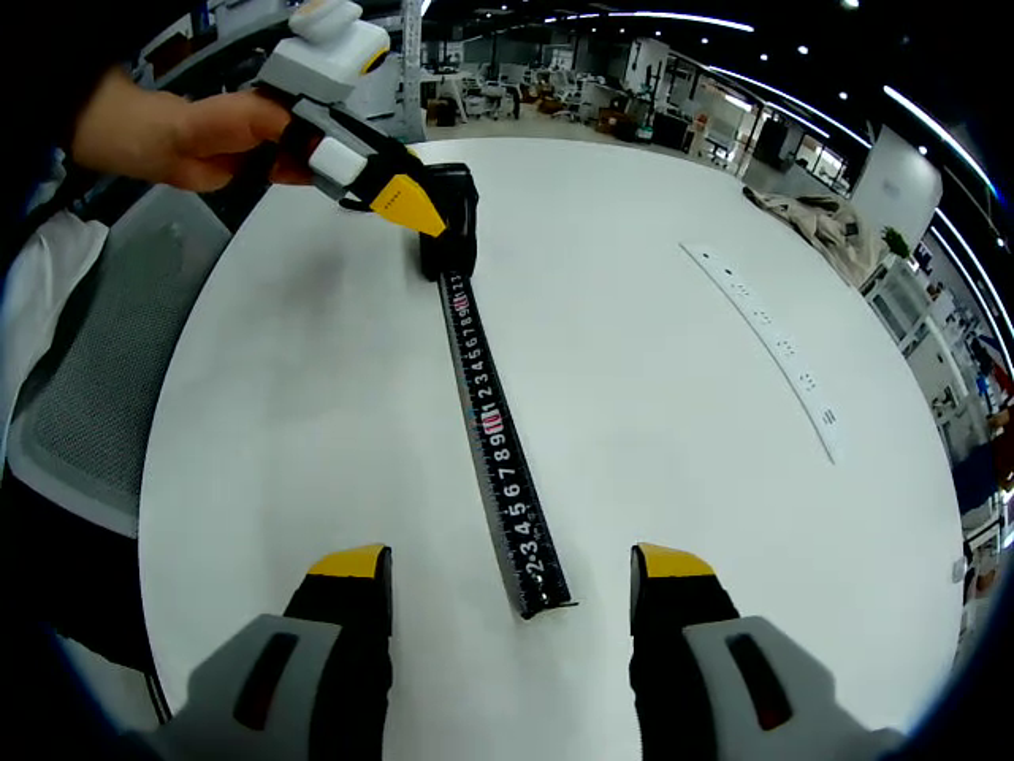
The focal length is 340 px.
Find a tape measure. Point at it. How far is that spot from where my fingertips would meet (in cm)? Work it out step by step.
Where the fingertips would meet: pixel (522, 545), depth ≈ 12.5 cm
Tape measure: pixel (526, 554), depth ≈ 14.4 cm
Forward = object depth − fingertip depth = 14.4 − 12.5 = 1.9 cm
Right of the fingertips ≈ 0.2 cm
Down from the fingertips ≈ 1.4 cm
Distance = √(forward² + right² + down²) = √(1.9² + 0.2² + 1.4²) = 2.4 cm
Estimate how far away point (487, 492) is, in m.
0.167
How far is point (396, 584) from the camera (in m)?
0.143
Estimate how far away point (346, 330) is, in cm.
22.8
